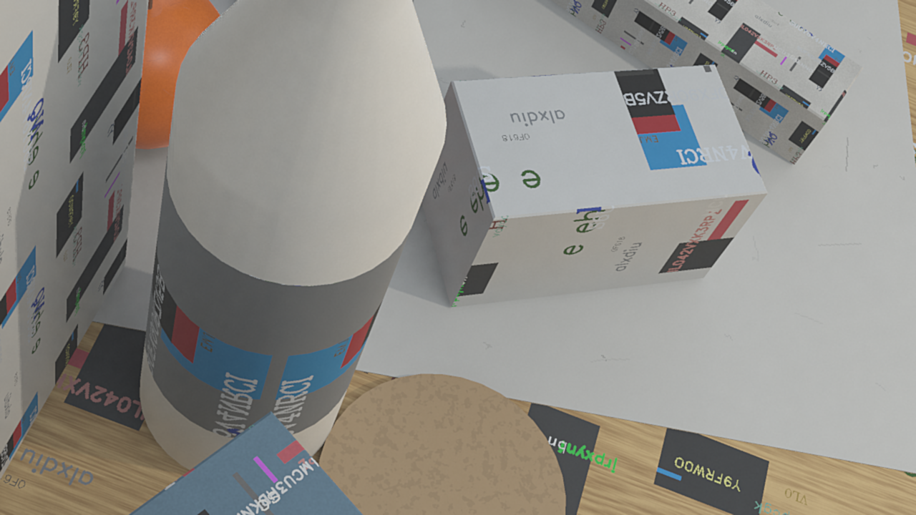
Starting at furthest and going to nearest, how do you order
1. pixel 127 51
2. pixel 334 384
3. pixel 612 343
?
pixel 612 343 > pixel 334 384 > pixel 127 51

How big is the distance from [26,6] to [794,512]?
382mm

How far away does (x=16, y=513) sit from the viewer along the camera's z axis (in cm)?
51.5

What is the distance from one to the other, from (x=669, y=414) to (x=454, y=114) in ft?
0.501

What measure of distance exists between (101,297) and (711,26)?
0.995 ft

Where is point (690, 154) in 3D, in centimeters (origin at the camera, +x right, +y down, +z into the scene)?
(9.3, -4.1, 58.1)

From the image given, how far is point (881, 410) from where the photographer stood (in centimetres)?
62.5

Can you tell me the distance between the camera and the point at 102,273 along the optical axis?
54.0 cm

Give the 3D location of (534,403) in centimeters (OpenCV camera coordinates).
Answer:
(3.1, 5.9, 58.7)

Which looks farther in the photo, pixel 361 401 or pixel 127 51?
pixel 361 401

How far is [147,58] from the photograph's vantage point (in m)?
0.553

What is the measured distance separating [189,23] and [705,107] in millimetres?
211

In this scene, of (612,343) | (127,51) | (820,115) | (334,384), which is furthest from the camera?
(820,115)

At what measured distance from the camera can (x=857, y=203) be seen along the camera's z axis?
0.682 meters

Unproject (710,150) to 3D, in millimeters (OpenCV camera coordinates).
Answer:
(102, -43, 584)

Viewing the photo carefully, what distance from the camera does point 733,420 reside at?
60.5cm

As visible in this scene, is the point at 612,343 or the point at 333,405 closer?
the point at 333,405

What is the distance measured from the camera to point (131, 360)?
555mm

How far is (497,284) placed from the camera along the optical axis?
0.591 m

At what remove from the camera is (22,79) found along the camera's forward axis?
1.172ft

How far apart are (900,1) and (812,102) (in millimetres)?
142

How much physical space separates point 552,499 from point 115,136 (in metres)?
0.219

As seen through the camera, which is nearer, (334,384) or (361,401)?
(334,384)
